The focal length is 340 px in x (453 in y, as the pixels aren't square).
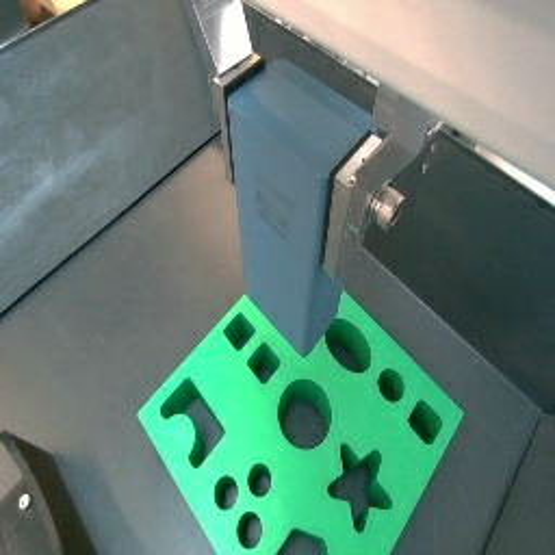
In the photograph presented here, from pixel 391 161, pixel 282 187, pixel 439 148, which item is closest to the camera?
pixel 391 161

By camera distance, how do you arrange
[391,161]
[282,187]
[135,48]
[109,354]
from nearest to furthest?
[391,161], [282,187], [109,354], [135,48]

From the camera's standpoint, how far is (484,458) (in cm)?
35.9

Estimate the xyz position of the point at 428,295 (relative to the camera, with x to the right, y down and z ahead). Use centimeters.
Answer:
(19.9, 1.8, 42.7)

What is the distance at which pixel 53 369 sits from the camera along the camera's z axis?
41.1 cm

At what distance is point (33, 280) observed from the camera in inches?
17.96

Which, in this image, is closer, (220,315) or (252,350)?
(252,350)

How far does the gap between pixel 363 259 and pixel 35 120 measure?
0.46 metres

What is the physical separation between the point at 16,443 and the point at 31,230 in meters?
0.23

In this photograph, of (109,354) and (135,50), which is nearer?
(109,354)

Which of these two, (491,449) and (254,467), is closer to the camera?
(254,467)

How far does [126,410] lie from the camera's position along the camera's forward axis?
15.29 inches

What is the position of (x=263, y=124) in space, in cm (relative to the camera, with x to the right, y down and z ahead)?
(-0.3, -4.1, 12.2)

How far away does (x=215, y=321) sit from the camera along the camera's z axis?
17.05 inches

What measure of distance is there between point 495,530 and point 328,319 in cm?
29.0

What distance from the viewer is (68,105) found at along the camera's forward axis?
45.7 centimetres

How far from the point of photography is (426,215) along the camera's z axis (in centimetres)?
37.6

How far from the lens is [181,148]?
0.55m

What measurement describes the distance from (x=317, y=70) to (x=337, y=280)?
0.29 metres

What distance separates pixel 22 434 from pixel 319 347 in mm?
342

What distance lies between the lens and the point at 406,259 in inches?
16.77

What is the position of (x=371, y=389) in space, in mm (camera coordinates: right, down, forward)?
(102, 85, 341)

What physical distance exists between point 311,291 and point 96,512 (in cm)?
33.0
